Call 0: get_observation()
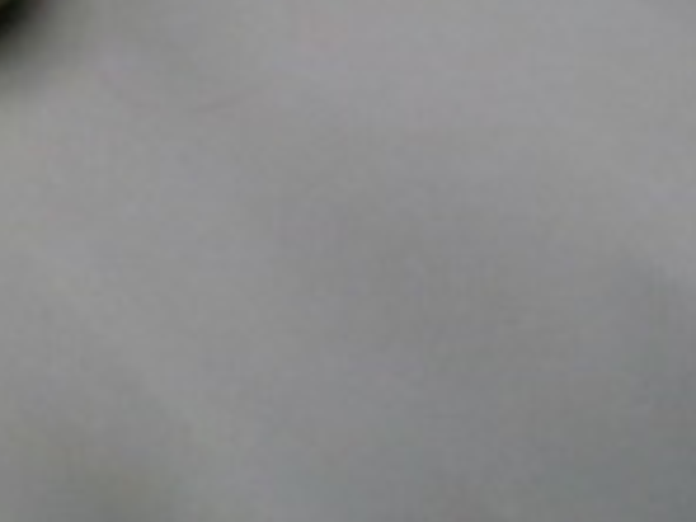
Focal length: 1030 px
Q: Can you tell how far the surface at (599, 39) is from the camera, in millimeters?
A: 186
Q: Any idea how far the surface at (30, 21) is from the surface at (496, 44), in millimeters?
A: 91
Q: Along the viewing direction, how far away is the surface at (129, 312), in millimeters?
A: 156
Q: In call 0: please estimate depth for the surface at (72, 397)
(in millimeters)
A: 147
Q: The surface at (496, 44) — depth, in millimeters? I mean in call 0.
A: 186
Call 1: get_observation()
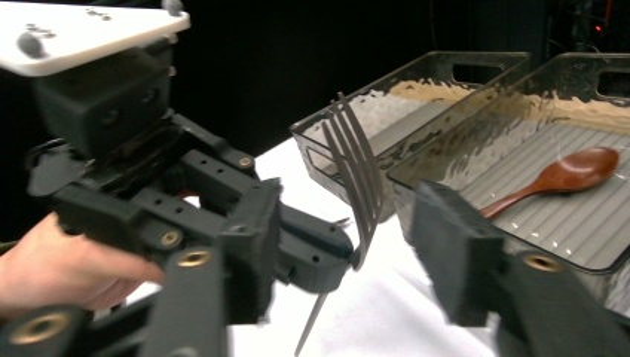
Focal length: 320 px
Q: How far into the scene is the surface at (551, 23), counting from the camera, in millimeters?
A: 1208
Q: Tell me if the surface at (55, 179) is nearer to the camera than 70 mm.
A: No.
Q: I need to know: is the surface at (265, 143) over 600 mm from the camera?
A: Yes.
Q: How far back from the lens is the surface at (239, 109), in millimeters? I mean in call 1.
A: 1084
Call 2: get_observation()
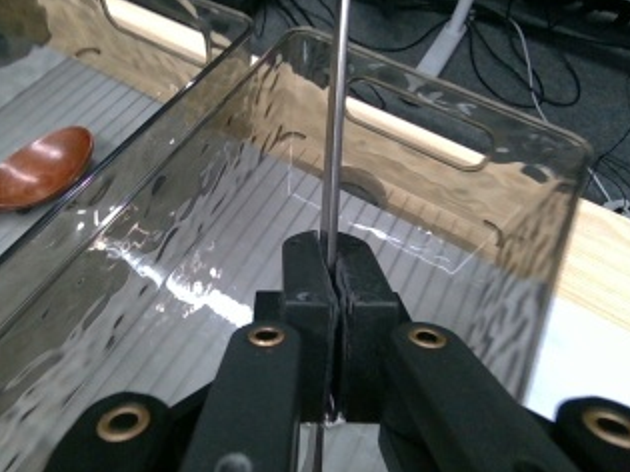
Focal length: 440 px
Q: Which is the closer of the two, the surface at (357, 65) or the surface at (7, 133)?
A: surface at (357, 65)
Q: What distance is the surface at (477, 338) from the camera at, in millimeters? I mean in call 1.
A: 213
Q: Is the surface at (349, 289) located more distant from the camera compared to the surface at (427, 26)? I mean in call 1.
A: No.
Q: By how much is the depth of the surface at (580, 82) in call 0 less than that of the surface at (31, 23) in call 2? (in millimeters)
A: 100
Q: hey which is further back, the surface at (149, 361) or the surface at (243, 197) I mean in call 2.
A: surface at (243, 197)
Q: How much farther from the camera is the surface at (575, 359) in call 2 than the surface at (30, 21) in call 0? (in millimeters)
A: 32
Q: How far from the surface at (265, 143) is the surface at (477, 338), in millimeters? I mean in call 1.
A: 1030
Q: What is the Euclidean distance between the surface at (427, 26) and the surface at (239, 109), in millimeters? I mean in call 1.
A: 876
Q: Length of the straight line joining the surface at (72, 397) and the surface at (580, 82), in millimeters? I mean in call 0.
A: 100
